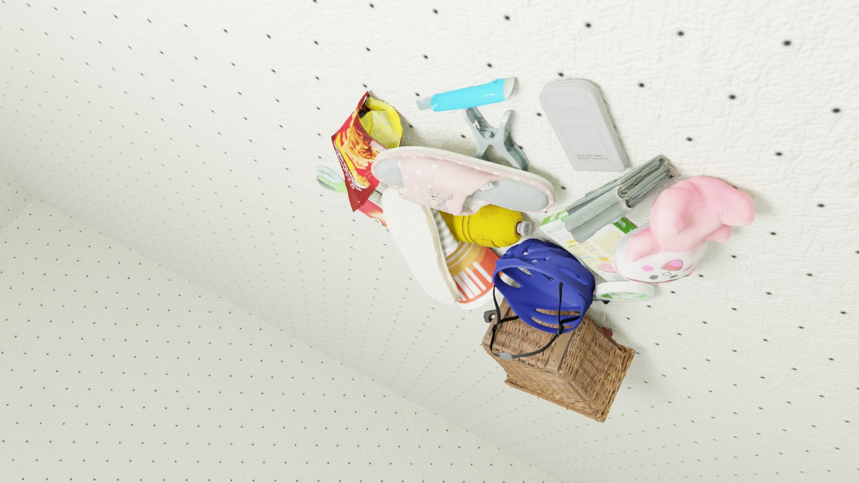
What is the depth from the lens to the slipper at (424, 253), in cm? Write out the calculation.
Opposite edges: (397, 190), (444, 303)
Real span across the view ≈ 21.3 cm
Span in pixels = √((444 − 397)² + (303 − 190)²) = 122 px
Focal length ≈ 620 px
Distance = focal length × real span / span in pixels = 620 × 21.3 / 122 = 108.2 cm
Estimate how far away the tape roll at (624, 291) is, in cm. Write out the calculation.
Opposite edges: (594, 290), (655, 290)
Real span across the view ≈ 10.2 cm
Span in pixels = 655 − 594 = 61 px
Distance = focal length × real span / span in pixels = 620 × 10.2 / 61 = 103.7 cm
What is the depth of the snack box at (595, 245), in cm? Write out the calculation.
Opposite edges: (539, 227), (636, 227)
Real span across the view ≈ 15.1 cm
Span in pixels = 636 − 539 = 97 px
Distance = focal length × real span / span in pixels = 620 × 15.1 / 97 = 96.5 cm
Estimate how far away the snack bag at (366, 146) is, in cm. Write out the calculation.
Opposite edges: (398, 113), (349, 199)
Real span across the view ≈ 16.2 cm
Span in pixels = √((398 − 349)² + (199 − 113)²) = 99 px
Distance = focal length × real span / span in pixels = 620 × 16.2 / 99 = 101.5 cm
